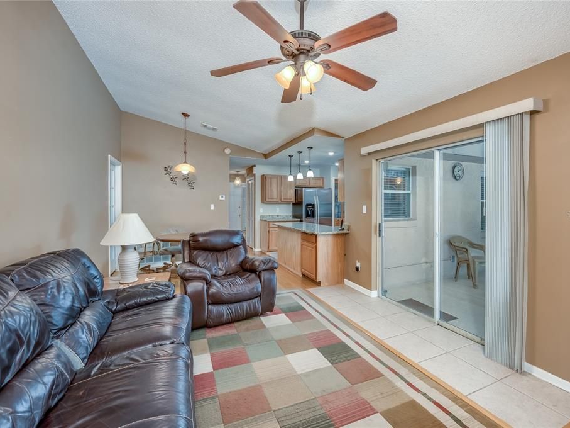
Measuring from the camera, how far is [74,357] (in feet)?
4.51

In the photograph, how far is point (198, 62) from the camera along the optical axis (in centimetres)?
269

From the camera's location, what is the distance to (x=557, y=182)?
6.40ft

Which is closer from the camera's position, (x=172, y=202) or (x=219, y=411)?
(x=219, y=411)

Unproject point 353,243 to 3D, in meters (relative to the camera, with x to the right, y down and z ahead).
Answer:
(1.09, 0.47, 4.12)

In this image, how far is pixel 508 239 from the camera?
2.15 meters

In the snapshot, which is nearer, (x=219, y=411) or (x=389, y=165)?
(x=219, y=411)

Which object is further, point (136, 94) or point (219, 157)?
point (219, 157)

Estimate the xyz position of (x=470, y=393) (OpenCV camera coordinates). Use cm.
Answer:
(132, 128, 185)

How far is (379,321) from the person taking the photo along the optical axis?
9.71 feet

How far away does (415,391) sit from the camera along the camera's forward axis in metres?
1.84

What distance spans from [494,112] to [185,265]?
3.32 metres

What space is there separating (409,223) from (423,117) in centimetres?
136

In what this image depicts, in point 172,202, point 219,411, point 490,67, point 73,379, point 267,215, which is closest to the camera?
point 73,379

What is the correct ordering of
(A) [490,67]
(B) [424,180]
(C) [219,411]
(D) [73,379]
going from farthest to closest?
(B) [424,180] → (A) [490,67] → (C) [219,411] → (D) [73,379]

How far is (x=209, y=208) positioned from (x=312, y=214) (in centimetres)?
263

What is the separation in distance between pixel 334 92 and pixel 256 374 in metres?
2.88

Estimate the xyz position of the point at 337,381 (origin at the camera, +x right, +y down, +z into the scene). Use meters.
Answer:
(0.39, 1.26, 1.94)

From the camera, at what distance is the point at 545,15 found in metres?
1.64

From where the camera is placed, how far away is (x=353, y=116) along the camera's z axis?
3416 mm

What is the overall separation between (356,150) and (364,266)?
181 cm

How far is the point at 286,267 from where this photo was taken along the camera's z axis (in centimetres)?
529

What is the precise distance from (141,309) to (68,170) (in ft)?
5.13
